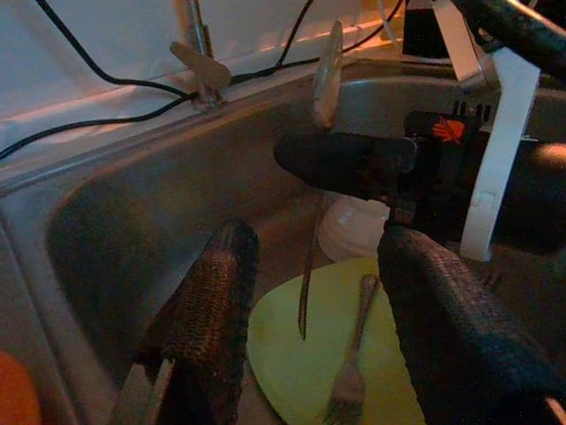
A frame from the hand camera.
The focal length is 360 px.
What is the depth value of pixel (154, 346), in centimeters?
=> 6.2 centimeters
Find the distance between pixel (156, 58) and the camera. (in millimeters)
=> 427 millimeters
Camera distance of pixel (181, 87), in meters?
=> 0.443 meters
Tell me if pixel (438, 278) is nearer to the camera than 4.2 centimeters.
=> Nope
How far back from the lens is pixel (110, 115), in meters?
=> 0.402 meters
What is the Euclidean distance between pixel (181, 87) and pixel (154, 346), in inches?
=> 17.1 inches
